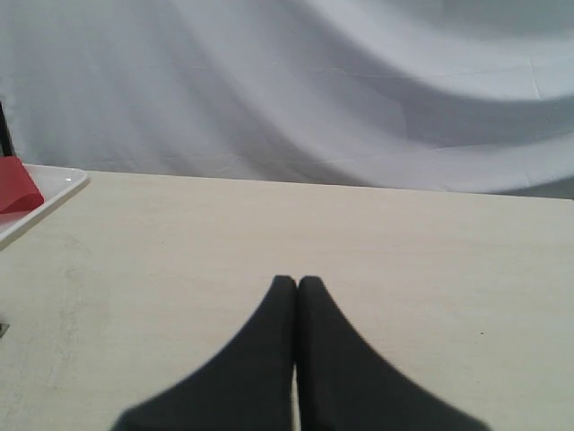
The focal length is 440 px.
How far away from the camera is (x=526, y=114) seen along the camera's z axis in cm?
126.6

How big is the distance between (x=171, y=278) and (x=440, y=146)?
1051 mm

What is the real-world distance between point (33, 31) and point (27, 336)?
3.224 ft

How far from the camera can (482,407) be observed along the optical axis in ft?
1.134

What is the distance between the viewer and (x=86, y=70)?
1.163m

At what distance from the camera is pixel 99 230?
55.5cm

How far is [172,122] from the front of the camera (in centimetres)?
124.4

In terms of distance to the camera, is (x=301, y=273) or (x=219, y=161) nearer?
(x=301, y=273)

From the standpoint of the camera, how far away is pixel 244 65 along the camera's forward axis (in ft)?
3.856

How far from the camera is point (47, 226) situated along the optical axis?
55.7 cm

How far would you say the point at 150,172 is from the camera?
1.318m

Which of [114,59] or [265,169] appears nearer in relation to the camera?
[114,59]

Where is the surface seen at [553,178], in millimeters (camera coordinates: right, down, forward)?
(815, -58, 1358)

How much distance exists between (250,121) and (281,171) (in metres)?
0.180

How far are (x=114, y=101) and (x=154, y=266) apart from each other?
0.852 meters

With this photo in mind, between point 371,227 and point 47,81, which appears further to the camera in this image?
point 47,81

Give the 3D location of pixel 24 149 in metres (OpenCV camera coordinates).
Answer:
(-0.742, -0.136, 1.268)

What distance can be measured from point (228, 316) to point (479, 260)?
12.39 inches

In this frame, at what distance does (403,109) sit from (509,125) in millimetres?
316

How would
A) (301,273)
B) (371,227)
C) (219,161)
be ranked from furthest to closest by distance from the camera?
(219,161) > (371,227) > (301,273)

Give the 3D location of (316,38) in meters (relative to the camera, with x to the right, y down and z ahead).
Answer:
(0.078, -0.413, 1.152)

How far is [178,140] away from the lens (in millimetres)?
1272

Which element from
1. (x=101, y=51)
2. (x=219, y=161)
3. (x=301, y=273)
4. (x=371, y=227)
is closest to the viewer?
(x=301, y=273)
